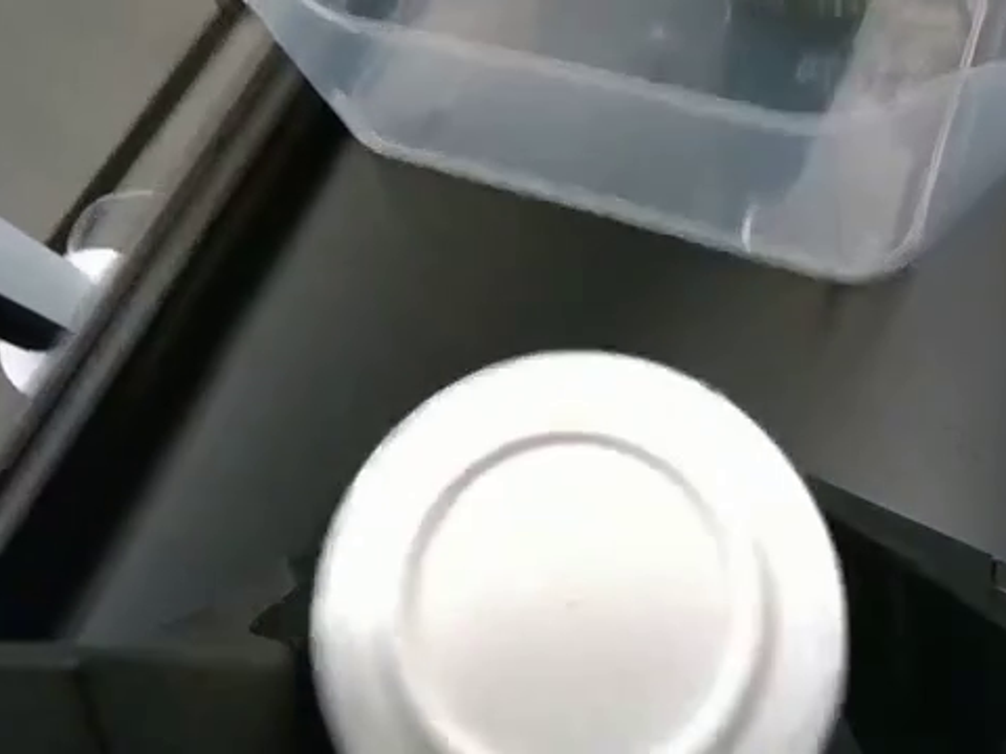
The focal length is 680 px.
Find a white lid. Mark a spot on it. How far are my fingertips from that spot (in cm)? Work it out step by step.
Where the fingertips would meet: at (618, 501), depth: about 11.0 cm
White lid: at (579, 604), depth: about 5.9 cm
Ahead = object depth - fingertip depth = 5.9 - 11.0 = -5.1 cm
Right of the fingertips: about -0.8 cm
Down from the fingertips: about 0.0 cm
Straight-line distance = sqrt(ahead^2 + right^2 + down^2) = sqrt((-5.1)^2 + (-0.8)^2 + 0.0^2) = 5.2 cm
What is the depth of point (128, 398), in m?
0.182
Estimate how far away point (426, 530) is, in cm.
6.1
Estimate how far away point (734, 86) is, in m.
0.199
